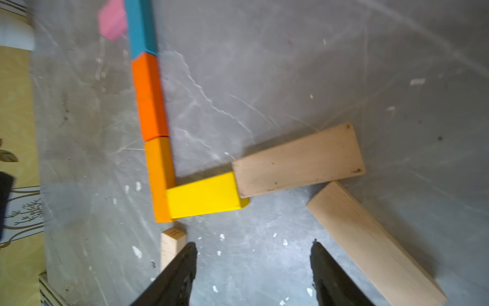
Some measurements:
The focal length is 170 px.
> If the jaws kept going straight ahead, would they pass within 1 inch of the yellow block at [209, 195]?
Options: No | Yes
No
> How deep is the orange block at [145, 72] relative to the fingertips, in the gripper's pointing direction?
Options: 6 inches | 10 inches
6 inches
> To have my jaws aim straight at the blue block at [138, 11], which way in my camera view: up or down?
Options: up | down
up
